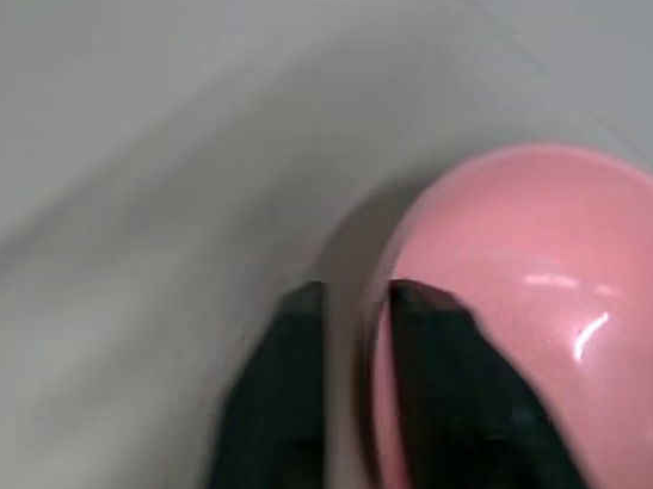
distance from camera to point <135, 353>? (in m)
about 0.129m

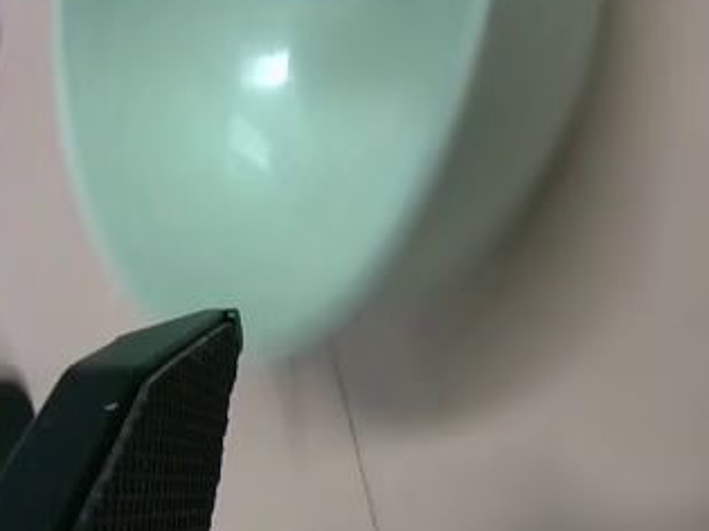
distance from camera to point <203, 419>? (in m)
about 0.092m

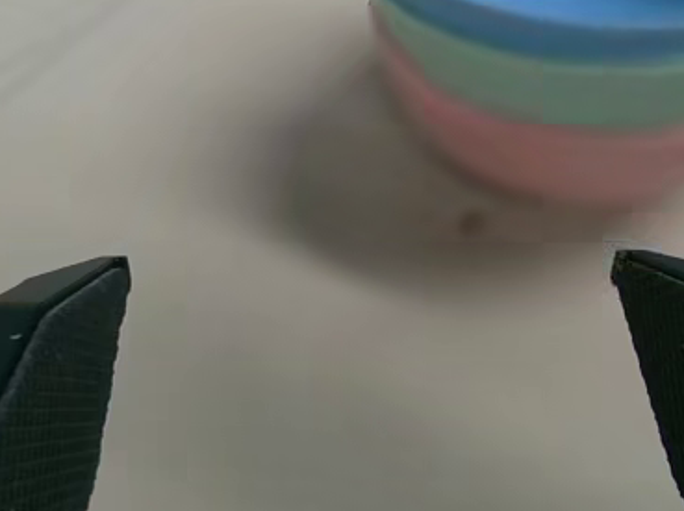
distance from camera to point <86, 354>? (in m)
about 0.083m

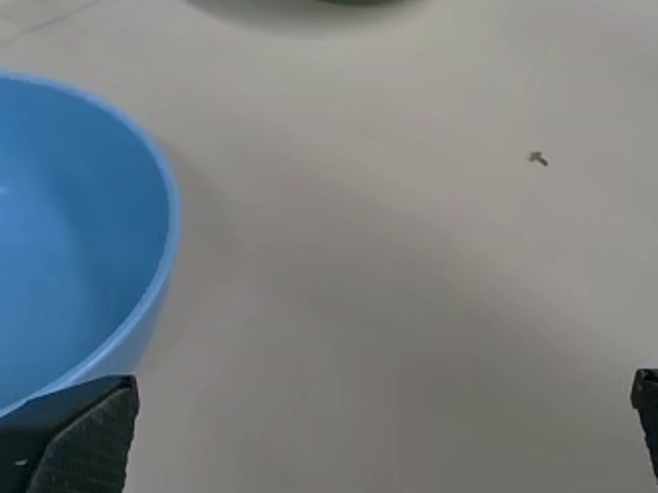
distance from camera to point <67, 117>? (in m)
about 0.244m

